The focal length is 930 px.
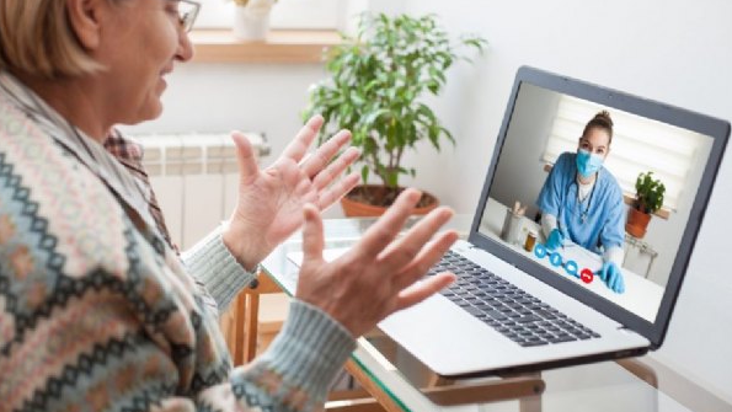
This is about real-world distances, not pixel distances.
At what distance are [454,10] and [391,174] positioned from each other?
1.42 feet

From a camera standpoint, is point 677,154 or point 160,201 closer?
point 677,154

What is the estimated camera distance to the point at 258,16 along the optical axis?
2487 mm

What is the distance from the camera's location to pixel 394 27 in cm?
229

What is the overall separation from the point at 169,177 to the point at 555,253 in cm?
136

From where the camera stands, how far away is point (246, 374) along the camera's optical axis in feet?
2.94

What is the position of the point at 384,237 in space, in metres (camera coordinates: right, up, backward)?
(0.02, -0.03, -0.94)

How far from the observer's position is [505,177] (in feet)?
4.83

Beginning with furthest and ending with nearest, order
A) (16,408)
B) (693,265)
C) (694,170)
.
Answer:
(693,265) → (694,170) → (16,408)

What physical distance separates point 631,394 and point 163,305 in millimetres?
673

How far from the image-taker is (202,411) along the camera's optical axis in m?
0.88

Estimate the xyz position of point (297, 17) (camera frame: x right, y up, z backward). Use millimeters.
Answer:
(-200, 546, -2704)

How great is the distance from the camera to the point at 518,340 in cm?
120

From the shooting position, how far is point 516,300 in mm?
1324

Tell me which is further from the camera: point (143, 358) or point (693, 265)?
point (693, 265)

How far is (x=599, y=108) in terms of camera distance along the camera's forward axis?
4.27 ft

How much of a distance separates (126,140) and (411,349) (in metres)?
0.44

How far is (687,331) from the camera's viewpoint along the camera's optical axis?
1.39 meters

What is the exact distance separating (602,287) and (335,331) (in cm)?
51

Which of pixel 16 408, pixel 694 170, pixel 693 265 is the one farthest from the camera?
pixel 693 265

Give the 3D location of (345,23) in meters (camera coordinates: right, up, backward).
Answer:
(-0.06, 0.53, -2.74)

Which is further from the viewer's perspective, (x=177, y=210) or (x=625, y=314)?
(x=177, y=210)

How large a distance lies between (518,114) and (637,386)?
460 millimetres
